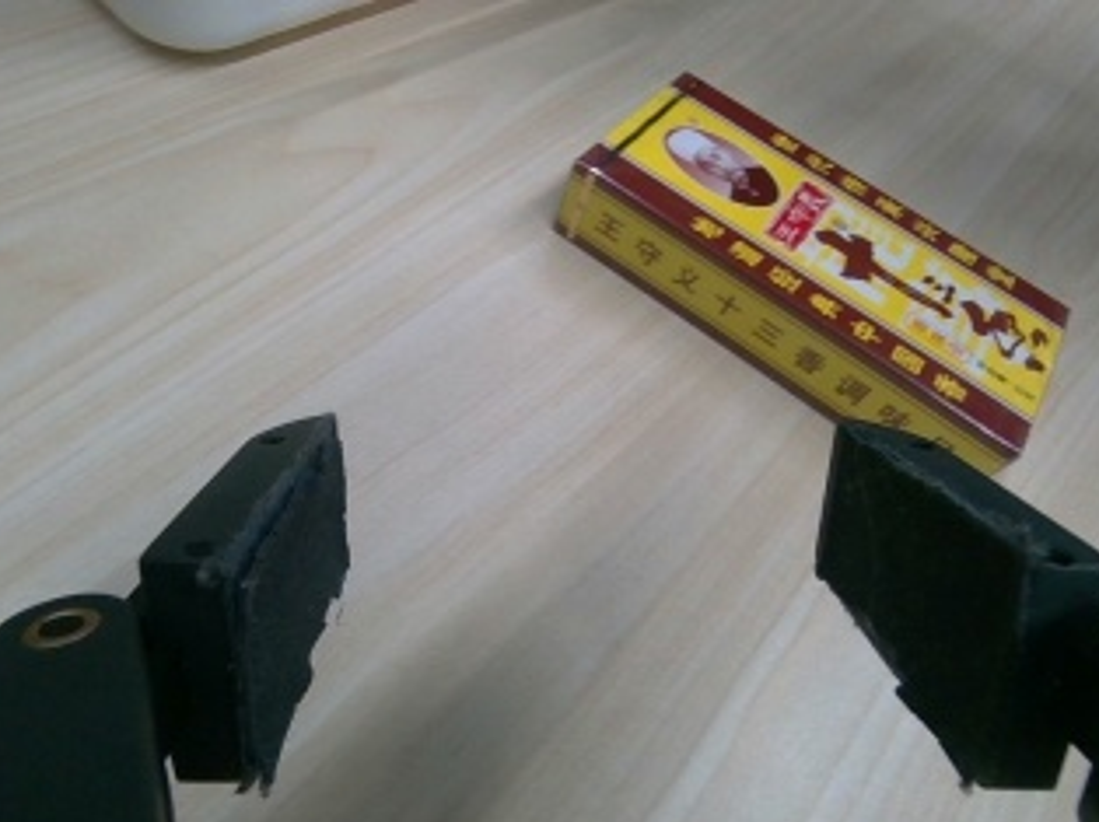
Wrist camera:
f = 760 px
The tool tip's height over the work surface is 45 millimetres.
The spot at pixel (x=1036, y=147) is 0 millimetres above the work surface.
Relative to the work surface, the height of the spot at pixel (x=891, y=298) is 24 millimetres.
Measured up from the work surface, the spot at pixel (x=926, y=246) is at 24 millimetres.
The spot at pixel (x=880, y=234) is 24 millimetres above the work surface.
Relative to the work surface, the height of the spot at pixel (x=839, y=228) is 24 millimetres.
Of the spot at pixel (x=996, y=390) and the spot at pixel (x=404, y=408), the spot at pixel (x=404, y=408) is lower.
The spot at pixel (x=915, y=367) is 24 millimetres above the work surface.
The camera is 142 millimetres above the work surface.
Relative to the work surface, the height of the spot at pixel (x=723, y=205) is 24 millimetres.
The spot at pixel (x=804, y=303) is 24 millimetres above the work surface.
